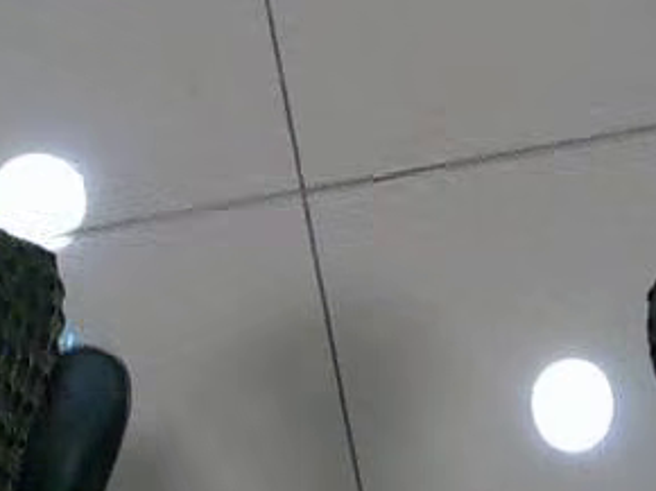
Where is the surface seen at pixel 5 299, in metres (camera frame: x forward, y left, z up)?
(0.085, 0.030, -0.005)

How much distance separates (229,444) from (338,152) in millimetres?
213

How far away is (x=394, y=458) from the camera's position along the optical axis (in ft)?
2.079

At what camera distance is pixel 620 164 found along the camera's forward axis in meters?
0.675

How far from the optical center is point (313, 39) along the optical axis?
2.099 ft

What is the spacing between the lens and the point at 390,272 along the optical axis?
2.102 ft

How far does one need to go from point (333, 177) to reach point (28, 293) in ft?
1.810

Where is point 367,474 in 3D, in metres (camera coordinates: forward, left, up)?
(0.628, -0.026, -0.155)

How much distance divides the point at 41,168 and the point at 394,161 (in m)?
0.244

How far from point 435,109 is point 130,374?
282 millimetres

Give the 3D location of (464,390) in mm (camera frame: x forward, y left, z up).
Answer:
(646, -95, -100)

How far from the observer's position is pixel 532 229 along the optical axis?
0.660m

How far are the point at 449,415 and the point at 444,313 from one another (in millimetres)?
71

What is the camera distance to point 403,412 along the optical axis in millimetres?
639

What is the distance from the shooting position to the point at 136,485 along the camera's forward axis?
0.600 m

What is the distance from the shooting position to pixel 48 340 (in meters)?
0.095

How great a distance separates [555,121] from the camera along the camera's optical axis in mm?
668

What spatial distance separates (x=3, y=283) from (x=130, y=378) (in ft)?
1.710
